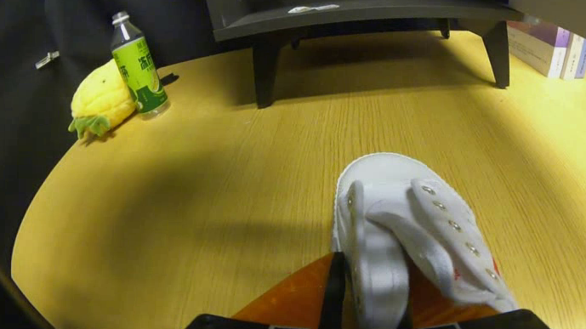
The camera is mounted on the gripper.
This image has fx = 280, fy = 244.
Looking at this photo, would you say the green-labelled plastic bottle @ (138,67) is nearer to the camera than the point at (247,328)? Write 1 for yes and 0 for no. 0
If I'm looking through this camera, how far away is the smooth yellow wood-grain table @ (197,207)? 25.4cm
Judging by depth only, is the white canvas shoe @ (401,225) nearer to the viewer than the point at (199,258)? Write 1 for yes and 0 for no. 1
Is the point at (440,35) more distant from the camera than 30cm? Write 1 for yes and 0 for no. 1
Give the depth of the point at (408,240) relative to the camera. 11.7cm
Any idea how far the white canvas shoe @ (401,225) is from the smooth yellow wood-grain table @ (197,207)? 19.3cm
